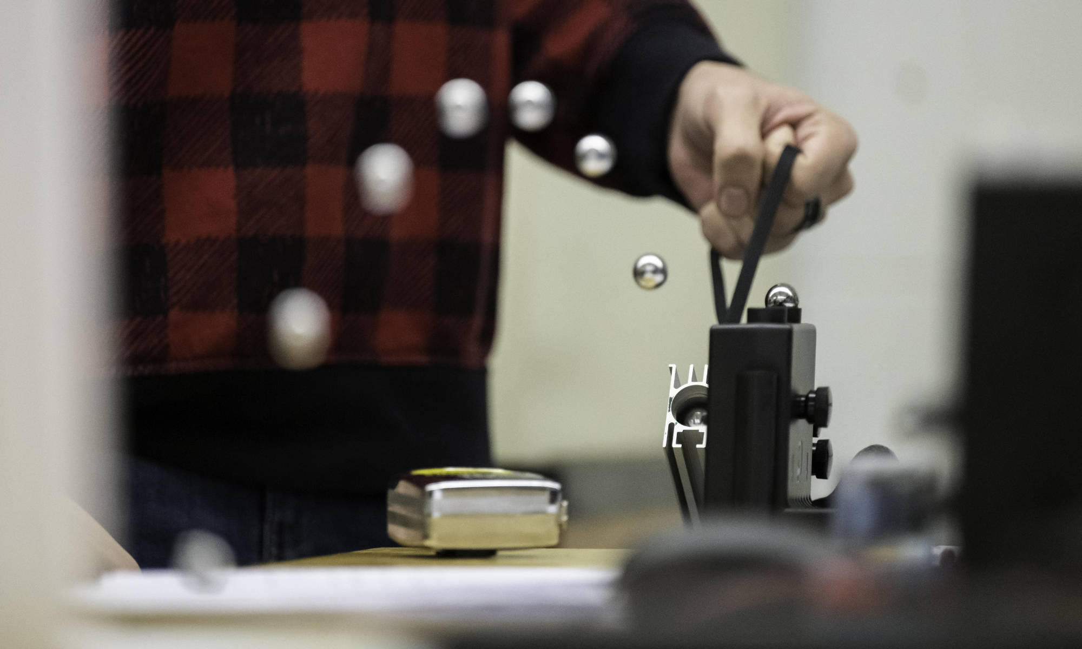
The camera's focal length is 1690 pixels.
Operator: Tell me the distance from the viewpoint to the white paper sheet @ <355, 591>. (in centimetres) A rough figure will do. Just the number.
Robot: 66
